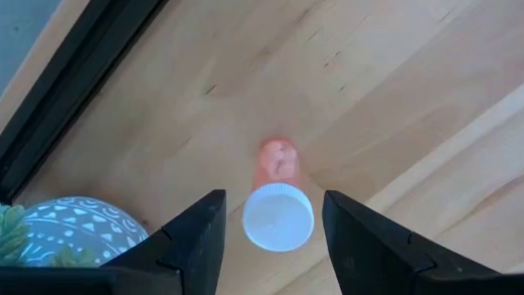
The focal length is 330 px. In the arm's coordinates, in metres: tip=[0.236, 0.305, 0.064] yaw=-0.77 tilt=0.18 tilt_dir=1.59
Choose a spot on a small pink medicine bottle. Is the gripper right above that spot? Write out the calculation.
Small pink medicine bottle: at (278, 219)
Where the gripper would land: (276, 202)
Gap right in the image ≈ 0.001 m
Gap up in the image ≈ -0.008 m
Image right, in the arm's axes = (cos(yaw), sin(yaw)) = (cos(-0.77), sin(-0.77)) = (0.718, -0.696)
Image up, in the arm's axes = (-sin(yaw), cos(yaw)) = (0.696, 0.718)
Move = gap right * image right + gap up * image up = 0.001 * (0.718, -0.696) + (-0.008) * (0.696, 0.718) = (-0.005, -0.006) m
New position = tip + move = (0.236, 0.305) + (-0.005, -0.006) = (0.231, 0.299) m
Length of the move = sqrt((-0.005)^2 + (-0.006)^2) = 0.008 m
Lined up (within 0.02 m)? 0.008 < 0.02, so yes
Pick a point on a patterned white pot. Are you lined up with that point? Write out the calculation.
Patterned white pot: at (78, 223)
Where the gripper would land: (276, 202)
Gap right in the image ≈ -0.095 m
Gap up in the image ≈ -0.025 m
Image right, in the arm's axes = (cos(yaw), sin(yaw)) = (cos(-0.77), sin(-0.77)) = (0.718, -0.696)
Image up, in the arm's axes = (-sin(yaw), cos(yaw)) = (0.696, 0.718)
Move = gap right * image right + gap up * image up = -0.095 * (0.718, -0.696) + (-0.025) * (0.696, 0.718) = (-0.086, 0.048) m
New position = tip + move = (0.236, 0.305) + (-0.086, 0.048) = (0.150, 0.353) m
Length of the move = sqrt((-0.086)^2 + 0.048^2) = 0.098 m
Lined up (within 0.02 m)? 0.098 >= 0.02, so no
